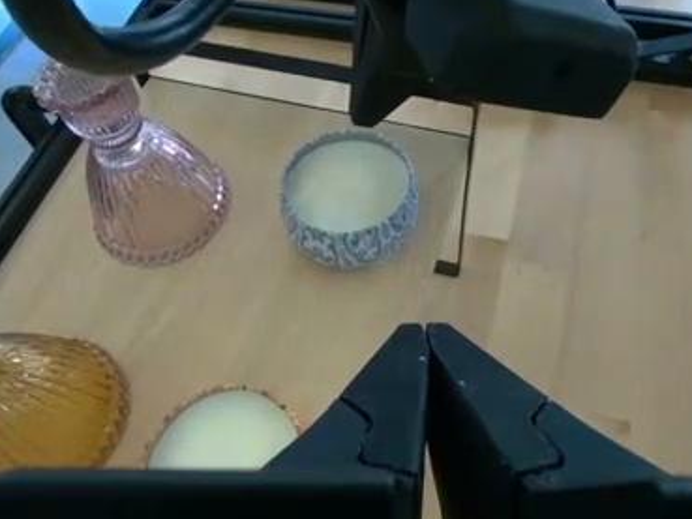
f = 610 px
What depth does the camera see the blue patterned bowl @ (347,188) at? 27.2 centimetres from the camera.
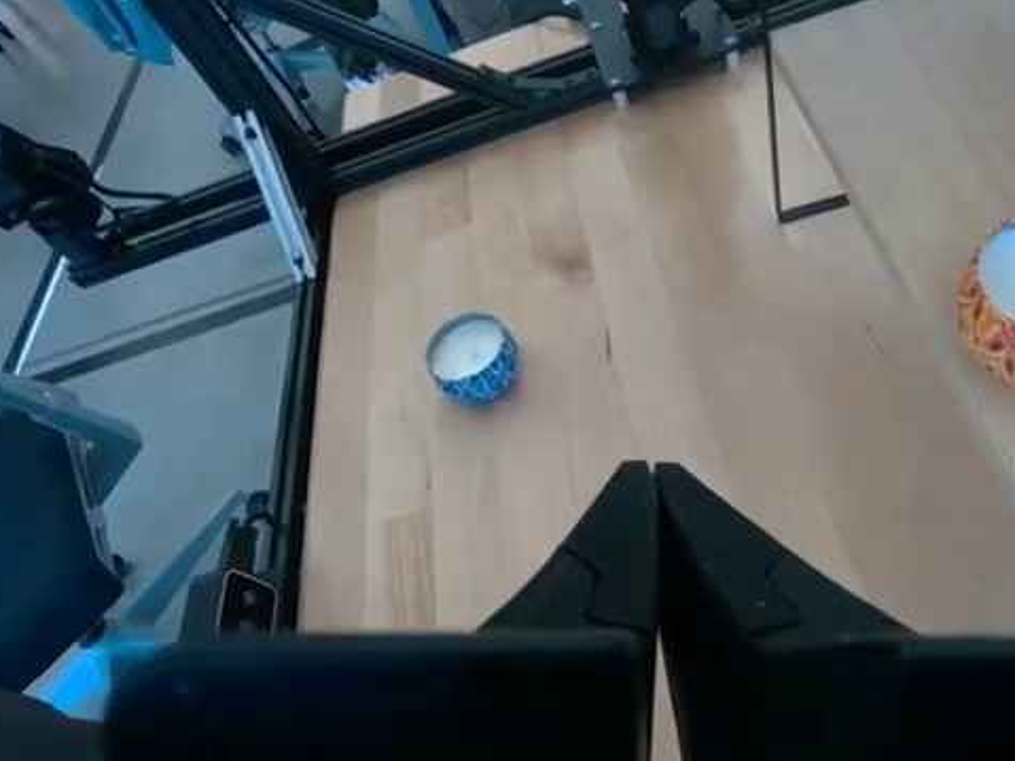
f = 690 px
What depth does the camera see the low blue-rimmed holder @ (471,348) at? 47.3 centimetres from the camera.
